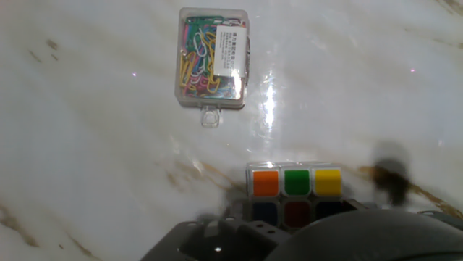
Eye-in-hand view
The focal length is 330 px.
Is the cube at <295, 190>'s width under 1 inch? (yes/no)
yes
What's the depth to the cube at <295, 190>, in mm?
The estimated depth of the cube at <295, 190> from the camera is 179 millimeters.
